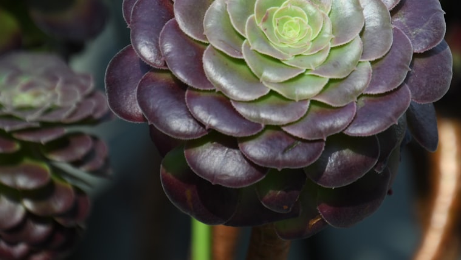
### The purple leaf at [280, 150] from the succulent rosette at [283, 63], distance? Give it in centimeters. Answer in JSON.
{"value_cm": 3.9}

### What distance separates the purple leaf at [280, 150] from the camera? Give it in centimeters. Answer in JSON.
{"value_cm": 44.5}

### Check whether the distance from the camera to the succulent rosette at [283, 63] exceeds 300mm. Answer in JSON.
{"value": true}

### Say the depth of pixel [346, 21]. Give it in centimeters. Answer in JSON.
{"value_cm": 46.7}

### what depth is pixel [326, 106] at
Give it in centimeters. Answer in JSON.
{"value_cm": 45.8}

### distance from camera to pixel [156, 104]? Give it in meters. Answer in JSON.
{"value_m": 0.452}

